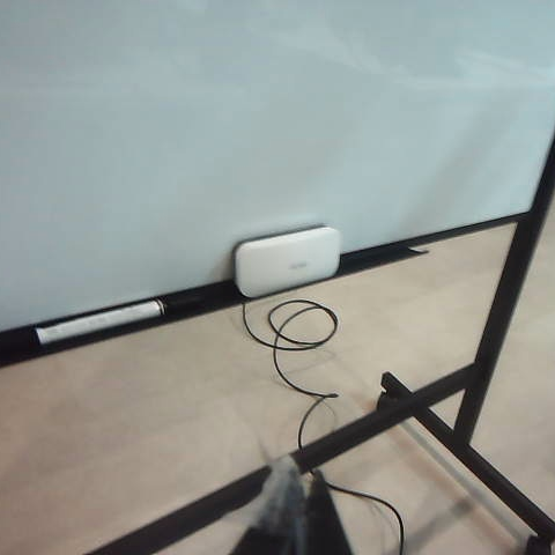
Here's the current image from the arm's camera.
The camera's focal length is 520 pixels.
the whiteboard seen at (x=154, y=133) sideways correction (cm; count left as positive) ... +16.4
